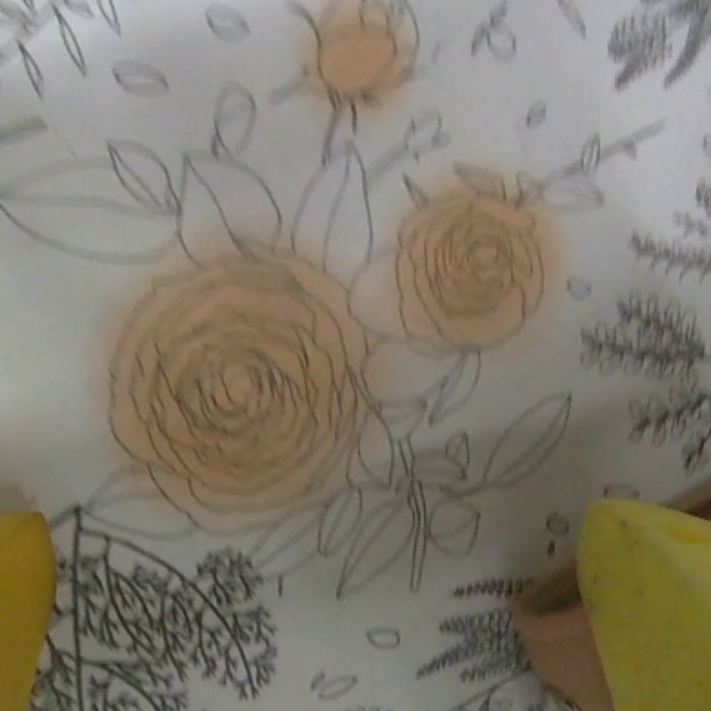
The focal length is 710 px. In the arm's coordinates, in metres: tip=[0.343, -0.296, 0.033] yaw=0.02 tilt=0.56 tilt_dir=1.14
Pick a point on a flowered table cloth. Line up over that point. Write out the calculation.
Flowered table cloth: pixel (315, 213)
Where the gripper would land: (289, 512)
Gap right in the picture ~ 0.004 m
Gap up in the picture ~ 0.046 m
Picture right, in the arm's axes = (cos(yaw), sin(yaw)) = (cos(0.02), sin(0.02)) = (1.000, 0.020)
Picture up, in the arm's axes = (-sin(yaw), cos(yaw)) = (-0.020, 1.000)
Move = gap right * picture right + gap up * picture up = 0.004 * (1.000, 0.020) + 0.046 * (-0.020, 1.000) = (0.003, 0.046) m
New position = tip + move = (0.343, -0.296) + (0.003, 0.046) = (0.346, -0.250) m
Length of the move = sqrt(0.003**2 + 0.046**2) = 0.046 m
Lined up to begin with (within 0.02 m)? 0.046 >= 0.02, so no
